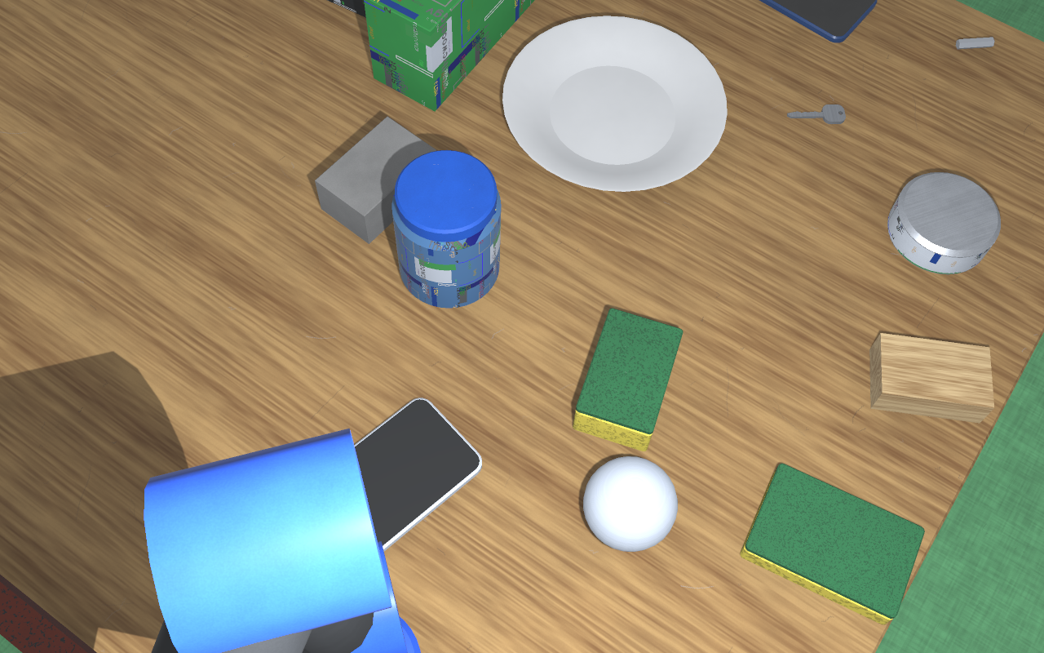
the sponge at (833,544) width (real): 7.6 cm
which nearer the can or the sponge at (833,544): the sponge
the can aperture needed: 8.2 cm
